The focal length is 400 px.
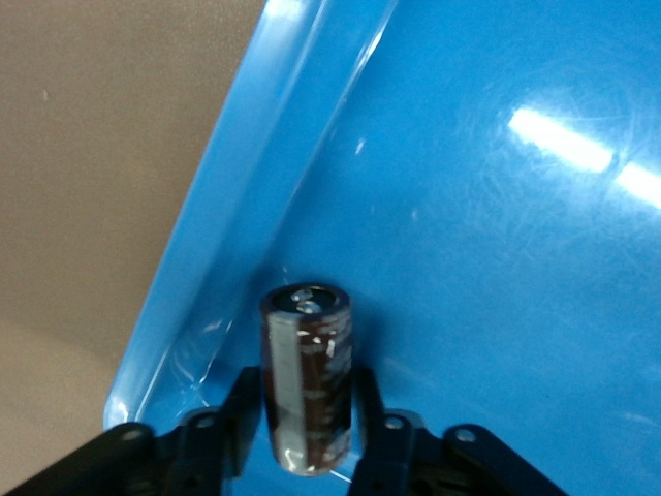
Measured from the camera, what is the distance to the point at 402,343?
0.483 ft

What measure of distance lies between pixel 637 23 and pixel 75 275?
0.670 feet

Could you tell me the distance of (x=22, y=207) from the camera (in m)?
0.150

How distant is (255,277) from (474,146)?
85 millimetres

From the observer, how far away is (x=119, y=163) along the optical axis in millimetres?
140

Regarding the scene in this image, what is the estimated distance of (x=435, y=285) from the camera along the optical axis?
13.9 cm

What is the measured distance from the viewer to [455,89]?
11.7 cm

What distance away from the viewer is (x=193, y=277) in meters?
0.116

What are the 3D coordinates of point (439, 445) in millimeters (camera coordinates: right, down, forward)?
(29, 54, 111)

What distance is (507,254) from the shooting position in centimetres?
13.2

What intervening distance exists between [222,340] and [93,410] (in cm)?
8.2

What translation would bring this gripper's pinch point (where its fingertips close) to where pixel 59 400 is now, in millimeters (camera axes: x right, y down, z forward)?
(-114, 5, 16)

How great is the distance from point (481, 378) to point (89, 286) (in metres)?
0.157

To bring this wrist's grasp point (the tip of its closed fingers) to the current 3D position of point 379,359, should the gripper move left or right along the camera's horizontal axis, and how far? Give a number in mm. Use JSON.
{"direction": "right", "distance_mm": 28}

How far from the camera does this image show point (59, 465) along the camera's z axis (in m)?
0.098

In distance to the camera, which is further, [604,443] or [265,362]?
[604,443]

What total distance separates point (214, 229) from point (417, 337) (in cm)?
8.2

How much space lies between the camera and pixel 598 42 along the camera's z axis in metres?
0.110

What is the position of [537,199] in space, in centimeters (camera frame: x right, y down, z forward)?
(6.4, -1.7, 12.6)

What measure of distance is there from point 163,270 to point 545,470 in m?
0.163

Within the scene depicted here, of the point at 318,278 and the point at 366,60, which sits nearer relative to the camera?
the point at 366,60

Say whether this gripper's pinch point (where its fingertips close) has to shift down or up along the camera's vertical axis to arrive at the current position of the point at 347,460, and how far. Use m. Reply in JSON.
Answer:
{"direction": "down", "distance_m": 0.024}

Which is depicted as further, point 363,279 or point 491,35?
point 363,279

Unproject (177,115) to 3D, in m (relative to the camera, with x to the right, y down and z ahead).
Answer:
(-0.052, -0.046, 0.132)

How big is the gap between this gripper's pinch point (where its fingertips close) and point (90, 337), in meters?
0.096
